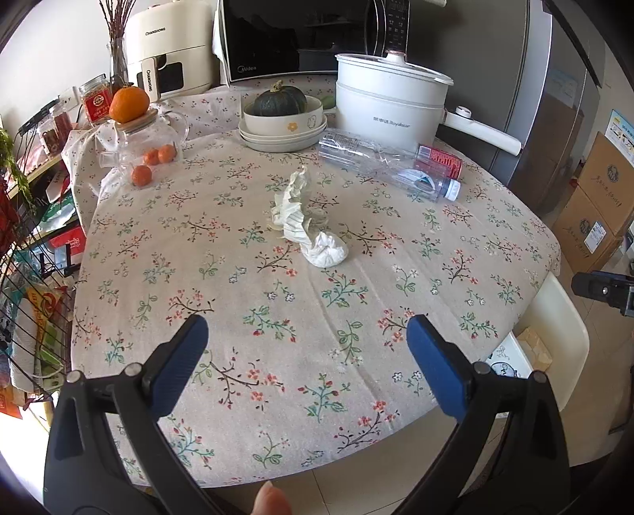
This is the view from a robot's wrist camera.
Please report the distance between the lens and the surface at (236, 379). Answer in a sentence. The surface at (236, 379) sits about 0.181 meters away.
Tell me how far into the scene the surface at (479, 111) sits, measured from the camera. Answer in a sentence. I'd estimate 0.456 meters.
the surface at (265, 176) further from lens than the surface at (412, 232) yes
How distant is the surface at (412, 232) from the surface at (479, 111)? Tell me briefly. ~0.511 meters
quick q: the surface at (261, 275) under 0.2 meters from the cam? no
How far back from the lens is the surface at (274, 388)? Tell me briefly. Roughly 0.178 meters from the viewpoint.
